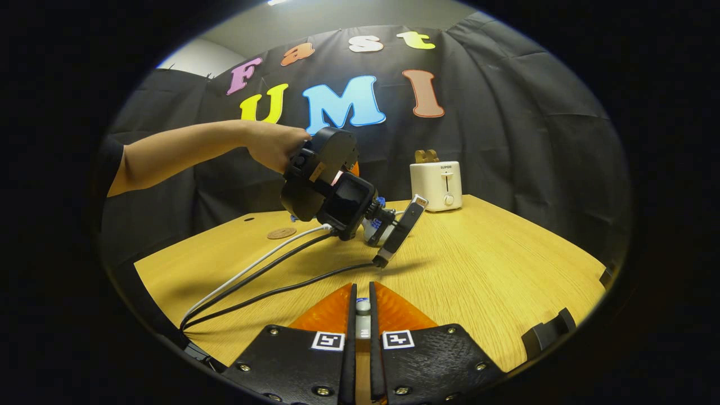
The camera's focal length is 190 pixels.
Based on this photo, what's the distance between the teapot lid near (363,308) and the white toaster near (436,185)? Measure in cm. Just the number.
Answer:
46.1
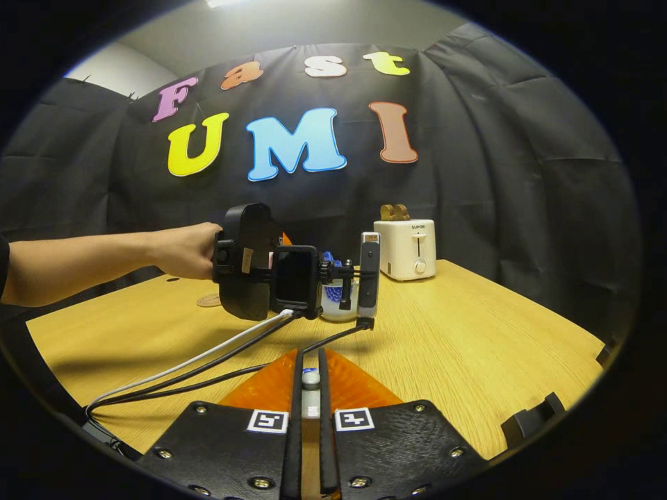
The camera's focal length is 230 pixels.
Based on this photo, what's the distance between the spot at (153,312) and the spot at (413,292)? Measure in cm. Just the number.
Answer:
57.9
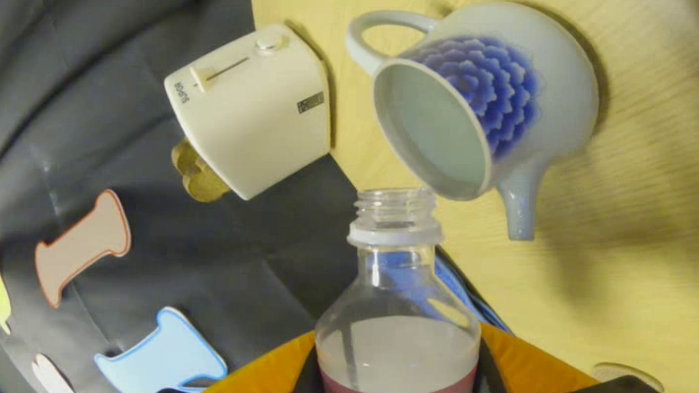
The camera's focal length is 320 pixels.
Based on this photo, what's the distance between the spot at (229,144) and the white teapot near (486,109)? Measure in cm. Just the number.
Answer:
25.1
